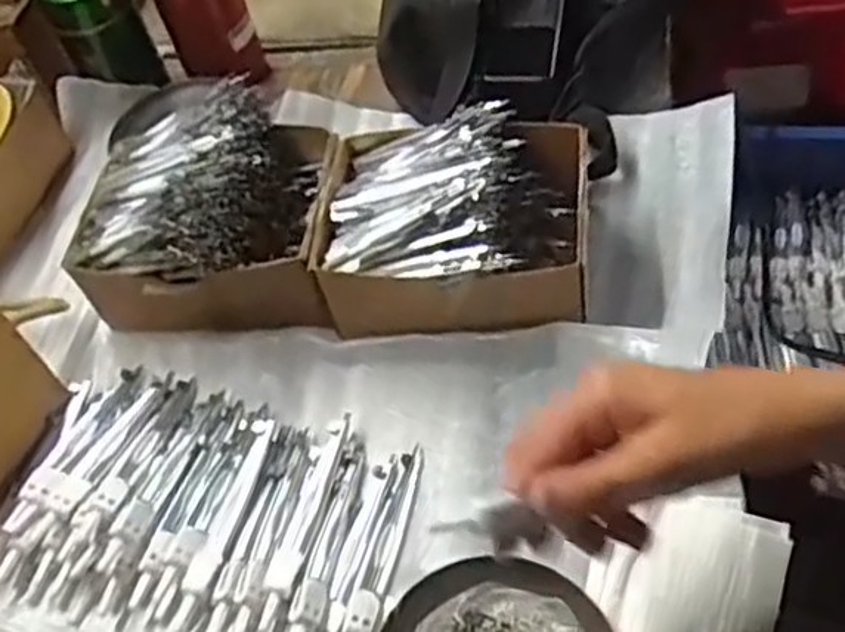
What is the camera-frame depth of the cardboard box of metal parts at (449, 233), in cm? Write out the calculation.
Edge pixels: (318, 217), (587, 217)
True size across the line of sight ≈ 16.8 cm
Size in pixels = 587 - 318 = 269 px
Focal length ≈ 890 px
Distance from the camera = focal length * true size / size in pixels = 890 * 16.8 / 269 = 55.6 cm
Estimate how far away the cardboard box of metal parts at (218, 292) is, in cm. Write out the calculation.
Edge pixels: (69, 246), (313, 246)
True size across the line of sight ≈ 15.9 cm
Size in pixels = 313 - 69 = 244 px
Distance from the camera = focal length * true size / size in pixels = 890 * 15.9 / 244 = 58.0 cm
